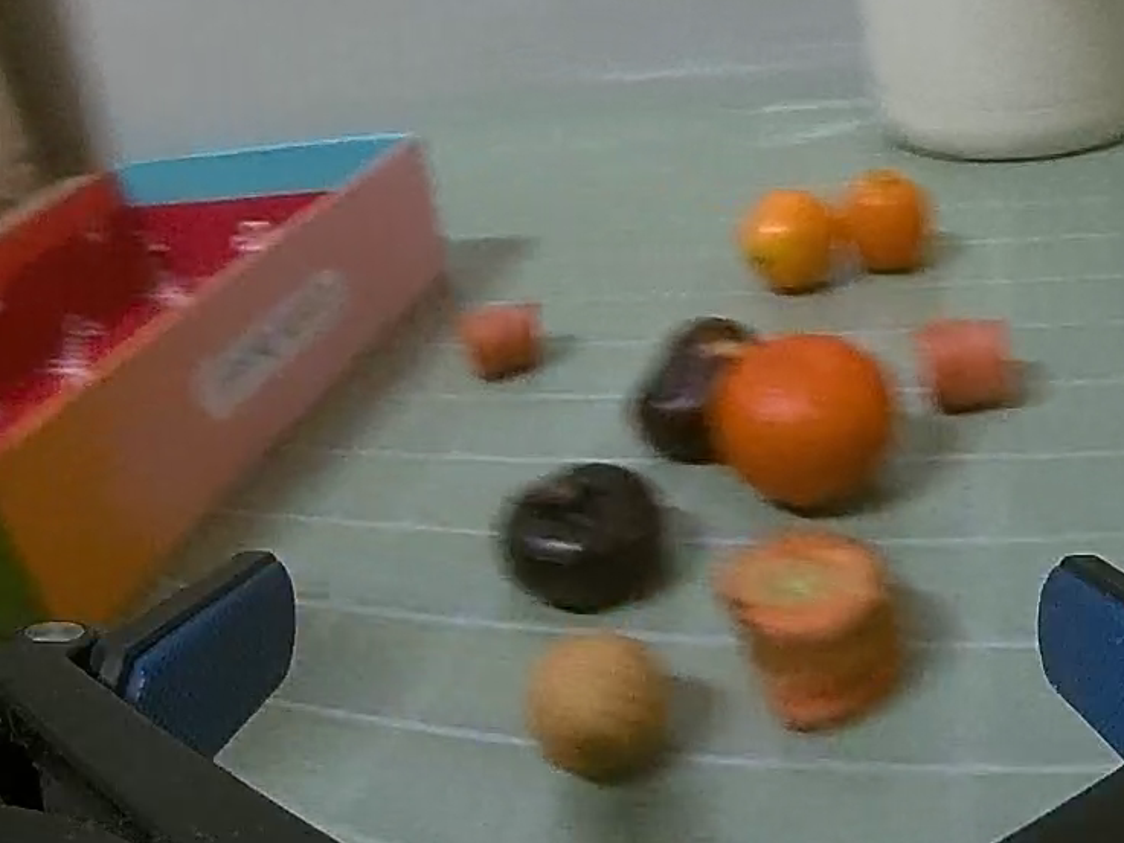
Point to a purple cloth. I'd need a view that shows the purple cloth, and this one doesn't.
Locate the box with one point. column 305, row 290
